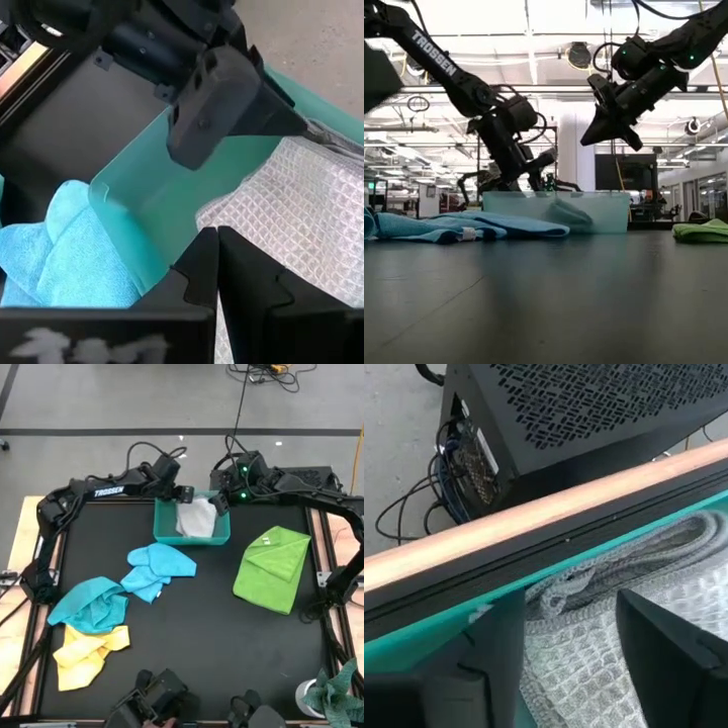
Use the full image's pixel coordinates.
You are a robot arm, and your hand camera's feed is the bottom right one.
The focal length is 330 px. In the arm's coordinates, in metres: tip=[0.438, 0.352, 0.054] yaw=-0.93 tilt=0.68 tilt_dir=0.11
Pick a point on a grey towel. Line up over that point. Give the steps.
Grey towel: at (569, 666)
Spot straight below the gripper: (534, 611)
Offset right in the image ≈ 0.018 m
Offset up in the image ≈ -0.025 m
Image right, in the arm's axes = (cos(yaw), sin(yaw)) = (cos(-0.93), sin(-0.93)) = (0.598, -0.802)
Image up, in the arm's axes = (-sin(yaw), cos(yaw)) = (0.802, 0.598)
Move = offset right × image right + offset up × image up = 0.018 × (0.598, -0.802) + (-0.025) × (0.802, 0.598) = (-0.009, -0.029) m
New position = tip + move = (0.438, 0.352) + (-0.009, -0.029) = (0.429, 0.323) m
Distance to move = √((-0.009)² + (-0.029)²) = 0.030 m
Lined up before moving (within 0.02 m)? 0.030 ≥ 0.02, so no
